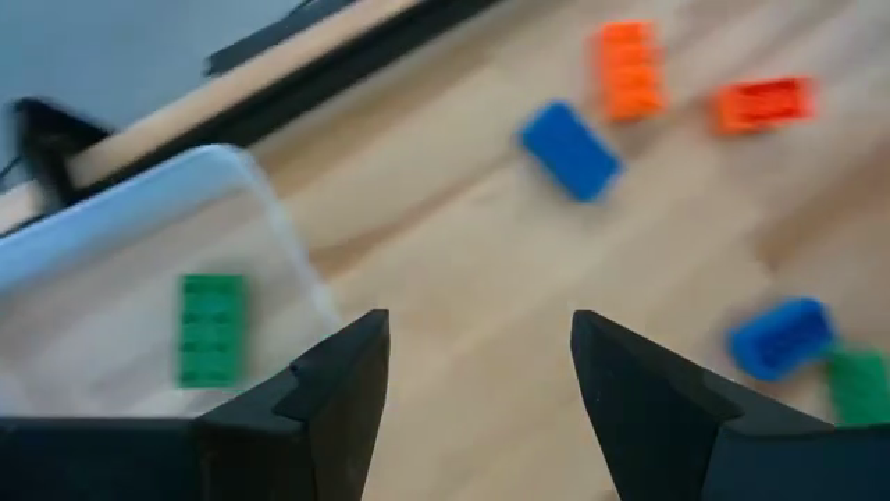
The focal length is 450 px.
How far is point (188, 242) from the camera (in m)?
0.269
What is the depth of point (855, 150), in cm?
34.9
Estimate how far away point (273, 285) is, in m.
0.276
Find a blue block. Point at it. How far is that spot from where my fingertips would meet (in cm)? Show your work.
Where the fingertips would meet: pixel (489, 333), depth ≈ 11.0 cm
Blue block: pixel (570, 152), depth ≈ 29.2 cm
Forward = object depth - fingertip depth = 29.2 - 11.0 = 18.2 cm
Right of the fingertips ≈ 7.0 cm
Down from the fingertips ≈ -8.5 cm
Distance = √(forward² + right² + down²) = √(18.2² + 7.0² + (-8.5)²) = 21.3 cm
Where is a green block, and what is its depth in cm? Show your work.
Location: (212, 292)
Edge pixels: (210, 385), (214, 274)
Apparent size = √((214 - 210)² + (385 - 274)²) = 111 px
Real size ≈ 6.1 cm
Distance = focal length × real size / apparent size = 450 × 6.1 / 111 = 24.7 cm
